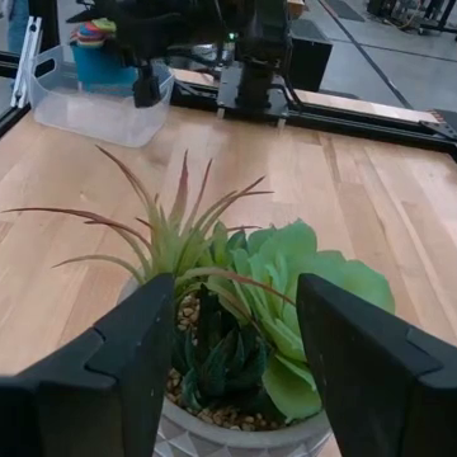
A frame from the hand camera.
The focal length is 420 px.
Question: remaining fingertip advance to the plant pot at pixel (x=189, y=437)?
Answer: Approximately 3.4 cm

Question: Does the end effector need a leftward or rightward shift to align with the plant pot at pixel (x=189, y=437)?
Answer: Left

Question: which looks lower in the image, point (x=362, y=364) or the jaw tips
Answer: Point (x=362, y=364)

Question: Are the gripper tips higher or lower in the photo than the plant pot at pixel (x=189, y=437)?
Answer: Higher

